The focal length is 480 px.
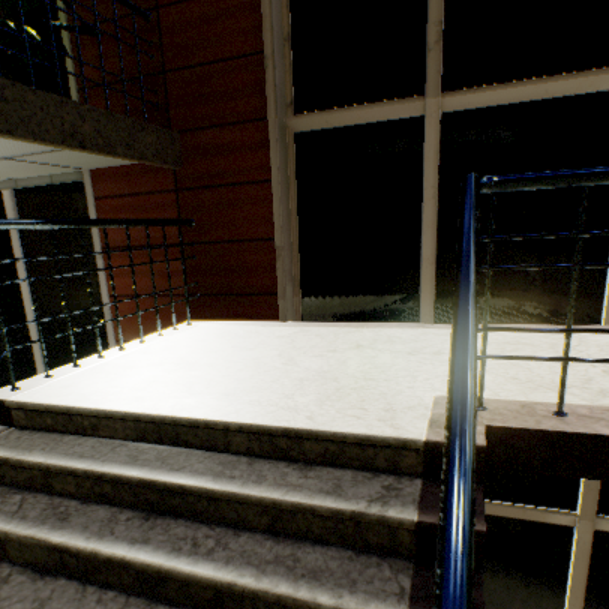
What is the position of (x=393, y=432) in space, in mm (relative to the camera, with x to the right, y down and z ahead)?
(361, 535, 1948)

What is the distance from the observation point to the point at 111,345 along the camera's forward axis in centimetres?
521

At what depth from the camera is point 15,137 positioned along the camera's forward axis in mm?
2895

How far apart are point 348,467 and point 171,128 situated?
3.77 meters

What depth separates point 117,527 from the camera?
6.18ft

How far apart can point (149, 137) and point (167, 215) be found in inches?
32.2

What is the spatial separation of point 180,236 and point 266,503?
10.6 ft

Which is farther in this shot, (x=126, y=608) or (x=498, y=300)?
(x=498, y=300)

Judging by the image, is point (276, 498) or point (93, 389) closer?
point (276, 498)

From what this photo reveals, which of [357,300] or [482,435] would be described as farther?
[357,300]

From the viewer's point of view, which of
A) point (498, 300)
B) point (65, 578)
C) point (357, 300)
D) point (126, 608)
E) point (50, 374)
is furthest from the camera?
point (357, 300)

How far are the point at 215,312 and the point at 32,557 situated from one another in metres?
3.08

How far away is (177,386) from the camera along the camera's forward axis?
268cm

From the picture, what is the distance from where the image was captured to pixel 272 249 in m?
4.51

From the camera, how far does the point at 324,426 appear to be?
2.03 meters

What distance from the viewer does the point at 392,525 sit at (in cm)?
165

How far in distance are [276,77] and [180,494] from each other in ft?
11.7

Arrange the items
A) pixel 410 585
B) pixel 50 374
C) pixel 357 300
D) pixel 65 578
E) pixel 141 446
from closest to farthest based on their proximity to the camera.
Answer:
1. pixel 410 585
2. pixel 65 578
3. pixel 141 446
4. pixel 50 374
5. pixel 357 300

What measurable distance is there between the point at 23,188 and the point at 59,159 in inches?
63.8

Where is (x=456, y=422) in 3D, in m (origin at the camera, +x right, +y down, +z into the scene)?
(0.32, 0.26, 1.03)

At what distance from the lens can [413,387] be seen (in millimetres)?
2509

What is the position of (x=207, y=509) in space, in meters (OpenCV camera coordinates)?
(-0.41, 0.87, 1.91)

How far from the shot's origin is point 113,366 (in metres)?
3.17
